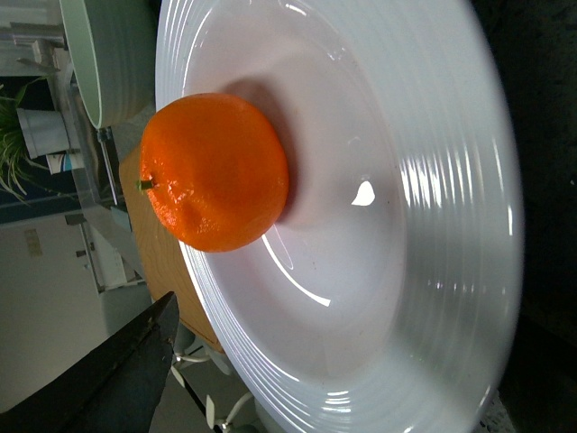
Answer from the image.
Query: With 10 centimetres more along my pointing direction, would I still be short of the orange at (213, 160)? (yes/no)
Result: No.
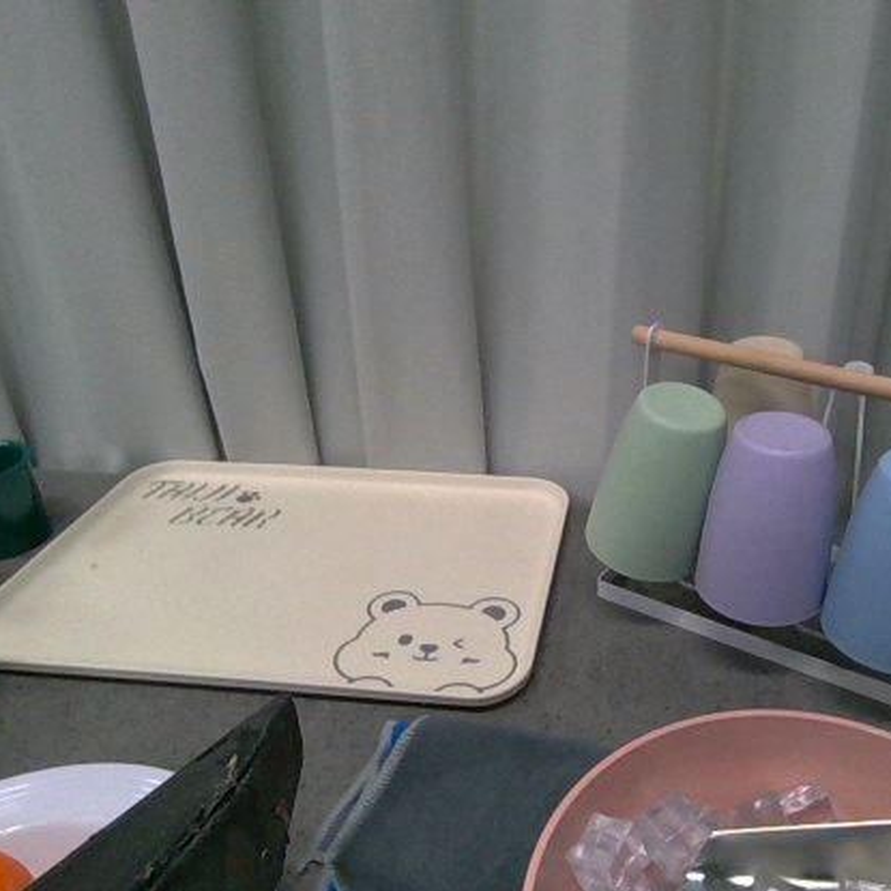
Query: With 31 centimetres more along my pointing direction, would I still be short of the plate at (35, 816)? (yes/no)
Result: No.
